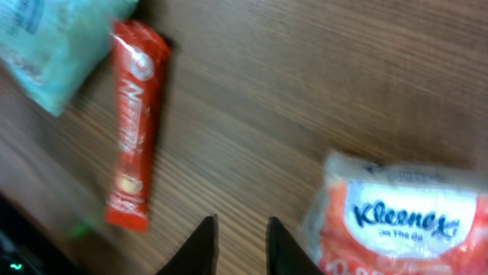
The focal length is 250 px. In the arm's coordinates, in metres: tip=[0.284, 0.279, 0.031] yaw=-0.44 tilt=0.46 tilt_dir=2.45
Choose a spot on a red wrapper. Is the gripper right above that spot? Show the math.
Red wrapper: pixel (141, 50)
Spot straight below the gripper: (277, 178)
Gap right in the image ≈ -0.076 m
Gap up in the image ≈ 0.065 m
Image right, in the arm's axes = (cos(yaw), sin(yaw)) = (cos(-0.44), sin(-0.44)) = (0.905, -0.426)
Image up, in the arm's axes = (-sin(yaw), cos(yaw)) = (0.426, 0.905)
Move = gap right × image right + gap up × image up = -0.076 × (0.905, -0.426) + 0.065 × (0.426, 0.905) = (-0.041, 0.091) m
New position = tip + move = (0.284, 0.279) + (-0.041, 0.091) = (0.243, 0.370) m
Distance to move = √((-0.041)² + 0.091²) = 0.100 m
Lined up (within 0.02 m)? 0.100 ≥ 0.02, so no
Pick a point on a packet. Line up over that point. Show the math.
Packet: pixel (395, 221)
Spot straight below the gripper: (277, 178)
Gap right in the image ≈ 0.051 m
Gap up in the image ≈ 0.010 m (as if seen from straight overhead; perspective puts the point's pixel below the landing spot)
Image right, in the arm's axes = (cos(yaw), sin(yaw)) = (cos(-0.44), sin(-0.44)) = (0.905, -0.426)
Image up, in the arm's axes = (-sin(yaw), cos(yaw)) = (0.426, 0.905)
Move = gap right × image right + gap up × image up = 0.051 × (0.905, -0.426) + 0.010 × (0.426, 0.905) = (0.050, -0.013) m
New position = tip + move = (0.284, 0.279) + (0.050, -0.013) = (0.334, 0.266) m
Distance to move = √(0.050² + (-0.013)²) = 0.052 m
Lined up to begin with (within 0.02 m)? 0.052 ≥ 0.02, so no
